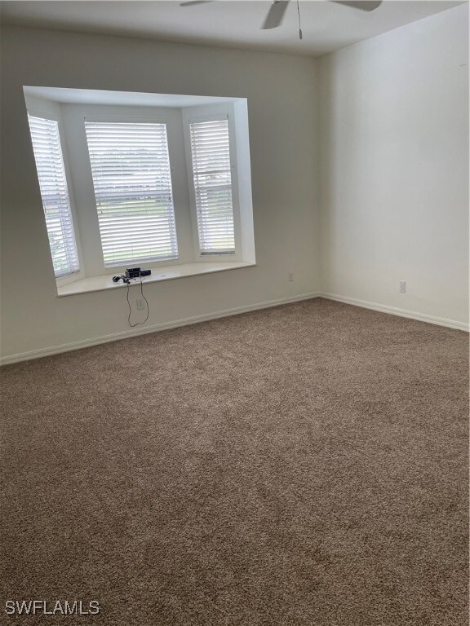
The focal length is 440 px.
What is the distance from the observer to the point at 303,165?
5055 mm

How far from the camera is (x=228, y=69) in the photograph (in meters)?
4.38

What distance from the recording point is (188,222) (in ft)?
17.0

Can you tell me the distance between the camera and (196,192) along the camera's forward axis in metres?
5.11

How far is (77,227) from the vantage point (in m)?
4.61

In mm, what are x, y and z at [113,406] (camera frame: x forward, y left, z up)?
(2990, 837, -641)

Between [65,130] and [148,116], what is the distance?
35.0 inches

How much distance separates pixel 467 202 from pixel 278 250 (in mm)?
2037

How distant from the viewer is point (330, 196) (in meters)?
5.10

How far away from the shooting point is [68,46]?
3.64m

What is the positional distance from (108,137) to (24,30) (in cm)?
128

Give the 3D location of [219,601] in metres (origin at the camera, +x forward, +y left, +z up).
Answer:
(1.51, 0.05, -1.00)

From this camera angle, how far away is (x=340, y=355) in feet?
11.8

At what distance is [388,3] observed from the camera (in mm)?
3367

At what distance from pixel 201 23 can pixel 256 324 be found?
2733 millimetres

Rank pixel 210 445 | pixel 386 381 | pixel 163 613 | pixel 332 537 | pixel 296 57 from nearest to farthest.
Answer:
1. pixel 163 613
2. pixel 332 537
3. pixel 210 445
4. pixel 386 381
5. pixel 296 57

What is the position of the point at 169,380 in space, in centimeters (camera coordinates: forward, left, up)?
(334, 50, -52)

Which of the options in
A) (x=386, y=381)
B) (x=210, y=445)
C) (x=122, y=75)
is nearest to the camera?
(x=210, y=445)

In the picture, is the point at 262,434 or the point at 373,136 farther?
the point at 373,136

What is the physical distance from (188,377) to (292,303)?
2271 mm

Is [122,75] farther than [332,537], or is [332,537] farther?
[122,75]

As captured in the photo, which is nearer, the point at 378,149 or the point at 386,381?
the point at 386,381

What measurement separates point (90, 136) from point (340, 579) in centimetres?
451
